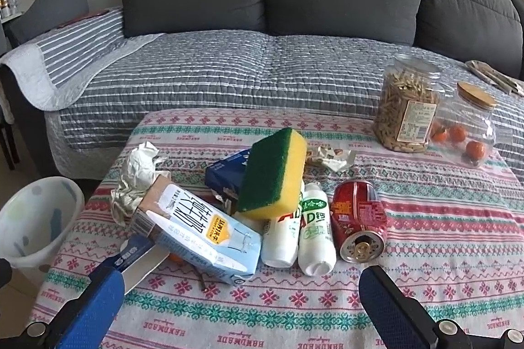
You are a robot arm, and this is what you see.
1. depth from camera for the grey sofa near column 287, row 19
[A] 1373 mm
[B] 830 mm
[B] 830 mm
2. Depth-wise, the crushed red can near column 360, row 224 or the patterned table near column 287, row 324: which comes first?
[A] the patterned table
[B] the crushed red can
[A] the patterned table
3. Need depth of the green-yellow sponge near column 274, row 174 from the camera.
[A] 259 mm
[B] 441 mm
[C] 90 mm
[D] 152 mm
[A] 259 mm
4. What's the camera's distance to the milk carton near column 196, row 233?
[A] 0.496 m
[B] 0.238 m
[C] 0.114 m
[B] 0.238 m
